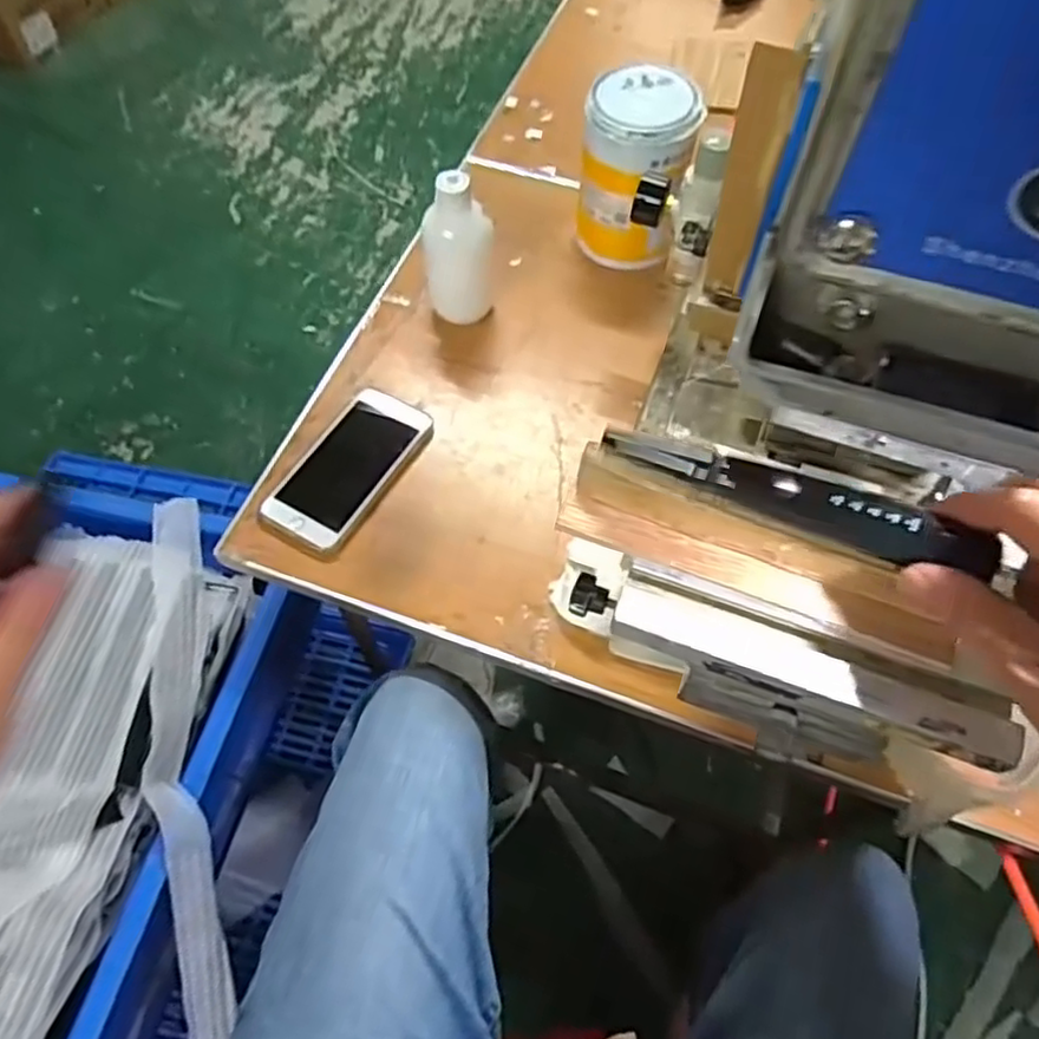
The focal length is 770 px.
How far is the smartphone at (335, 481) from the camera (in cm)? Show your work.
Opposite edges: (404, 402), (290, 538)
Real size across the line of sight ≈ 15.4 cm
Size in the image = √((404 - 290)² + (538 - 402)²) = 177 px
Depth = focal length · real size / size in the image = 770 · 15.4 / 177 = 67.0 cm
